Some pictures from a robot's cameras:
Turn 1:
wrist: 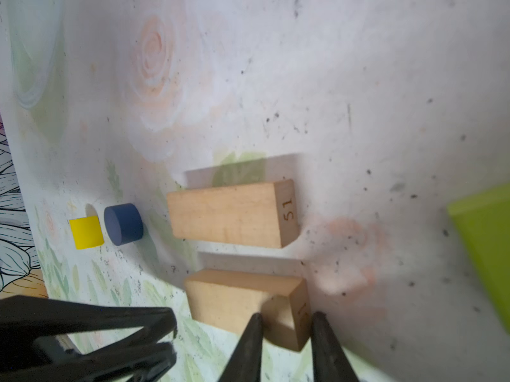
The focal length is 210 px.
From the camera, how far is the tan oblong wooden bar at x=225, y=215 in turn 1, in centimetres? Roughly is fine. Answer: 10cm
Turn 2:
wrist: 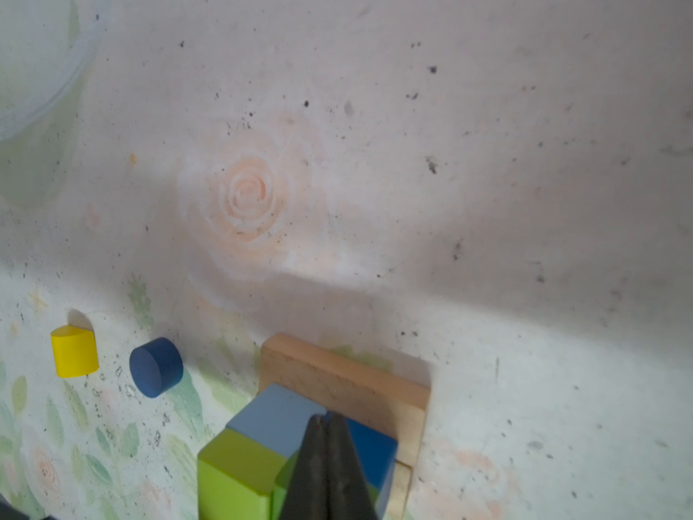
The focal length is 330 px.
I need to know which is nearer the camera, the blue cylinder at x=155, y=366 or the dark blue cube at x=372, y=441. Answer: The dark blue cube
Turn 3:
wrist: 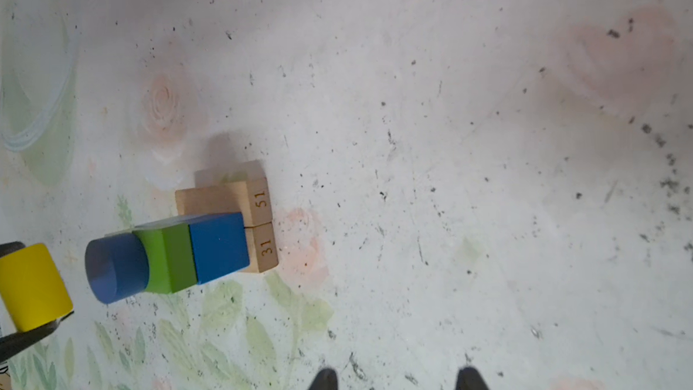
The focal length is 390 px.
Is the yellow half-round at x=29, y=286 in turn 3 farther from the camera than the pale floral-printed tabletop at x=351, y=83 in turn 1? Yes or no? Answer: Yes
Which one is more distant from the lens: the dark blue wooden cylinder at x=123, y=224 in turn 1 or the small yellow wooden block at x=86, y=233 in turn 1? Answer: The small yellow wooden block
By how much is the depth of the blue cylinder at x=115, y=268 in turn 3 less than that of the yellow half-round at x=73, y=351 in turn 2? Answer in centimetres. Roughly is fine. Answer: 5cm
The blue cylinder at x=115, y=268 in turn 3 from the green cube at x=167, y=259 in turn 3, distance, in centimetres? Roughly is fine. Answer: 2cm
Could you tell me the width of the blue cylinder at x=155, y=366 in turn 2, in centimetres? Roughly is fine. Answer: 3cm
